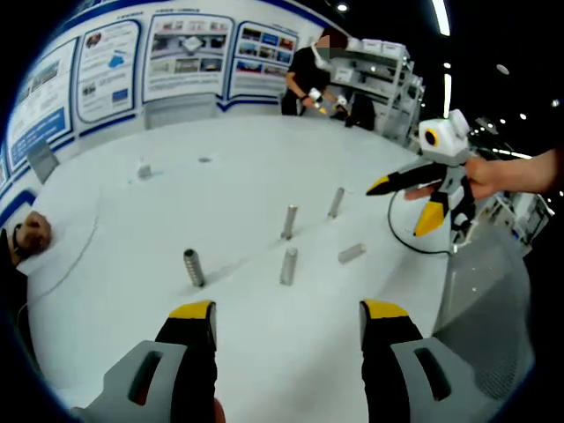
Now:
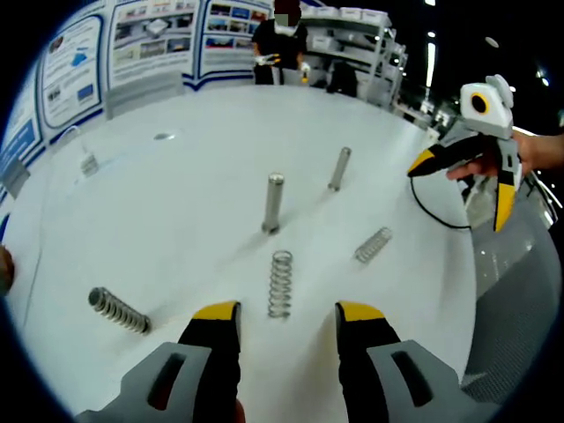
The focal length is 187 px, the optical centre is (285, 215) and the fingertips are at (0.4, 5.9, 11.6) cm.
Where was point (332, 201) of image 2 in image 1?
[330, 224]
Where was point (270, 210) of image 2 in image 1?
[287, 225]
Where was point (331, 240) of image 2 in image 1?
[324, 248]
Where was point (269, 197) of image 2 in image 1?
[287, 217]
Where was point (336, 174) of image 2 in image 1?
[333, 206]
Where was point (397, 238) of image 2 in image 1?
[369, 252]
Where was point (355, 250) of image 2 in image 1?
[338, 254]
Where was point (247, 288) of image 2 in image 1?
[263, 274]
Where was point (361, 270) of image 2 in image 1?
[340, 268]
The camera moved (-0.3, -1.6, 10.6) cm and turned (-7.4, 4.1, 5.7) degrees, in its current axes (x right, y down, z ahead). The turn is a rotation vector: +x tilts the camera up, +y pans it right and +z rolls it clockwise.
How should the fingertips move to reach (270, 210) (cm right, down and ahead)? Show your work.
Match in image 1: (287, 225)
Lens distortion: small
Without the rotation = (287, 225) rotated by (7.4, -4.1, -5.7) degrees = (273, 201)
Shift in y = 201 - 210 = -9 px, too small to triangulate
Estimated depth ≈ 15.1 cm
Right of the camera = (x - centre x) × depth / focal length = (270 - 285) × 15.1 / 187 = -1.2 cm
Down from the camera = (y - centre y) × depth / focal length = (210 - 215) × 15.1 / 187 = -0.4 cm
Offset = (right, down, depth) - fingertips = (-1.2, -0.4, 15.1) - (0.4, 5.9, 11.6) = (-1.6, -6.3, 3.5) cm
Between the fingers? no
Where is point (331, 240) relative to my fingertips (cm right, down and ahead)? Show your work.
Match in image 1: (324, 248)
Lens distortion: small
Without the rotation = (324, 248) rotated by (7.4, -4.1, -5.7) degrees = (312, 220)
Shift in y = 220 - 240 = -20 px
Pixels from centre = 220 - 215 = 5 px
Depth = (focal length × move down - pixels from centre × move ahead) / shift = (187 × (-1.6) - 5 × 10.6) / (-20) = (-299.2 - 53) / (-20) = -352.2 / (-20) = 17.6 cm
Right of the camera ≈ 4.5 cm
Down from the camera ≈ 2.3 cm
Offset = (right, down, depth) - fingertips = (4.5, 2.3, 17.6) - (0.4, 5.9, 11.6) = (4.1, -3.6, 6.0) cm
Between the fingers? no
